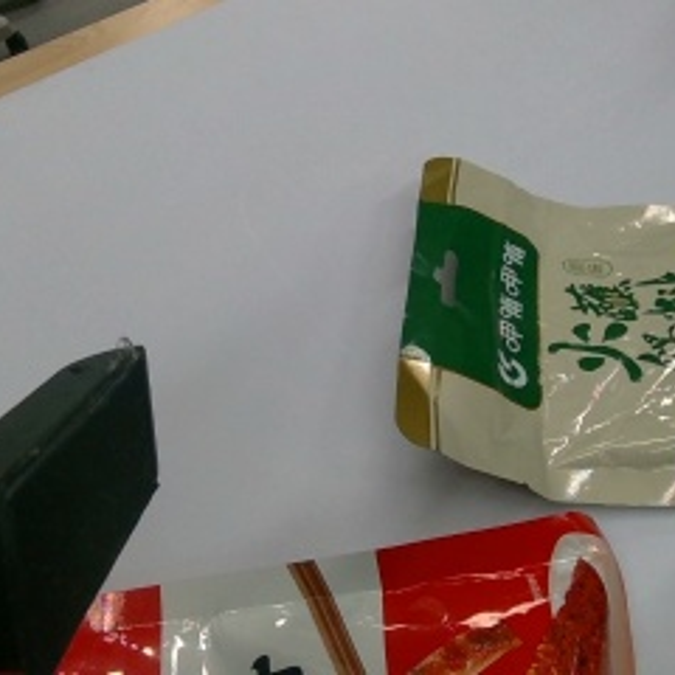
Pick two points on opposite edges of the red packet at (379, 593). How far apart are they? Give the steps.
Real size ~ 12.6 cm
Opposite edges: (119, 593), (622, 593)
Size in the image = 622 - 119 = 503 px
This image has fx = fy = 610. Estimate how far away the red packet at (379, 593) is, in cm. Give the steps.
Distance from the camera = focal length * real size / size in the image = 610 * 12.6 / 503 = 15.3 cm
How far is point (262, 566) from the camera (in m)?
0.170
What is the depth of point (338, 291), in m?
0.230
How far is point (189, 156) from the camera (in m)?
0.290
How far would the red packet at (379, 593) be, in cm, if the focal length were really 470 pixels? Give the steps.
Distance from the camera = focal length * real size / size in the image = 470 * 12.6 / 503 = 11.8 cm
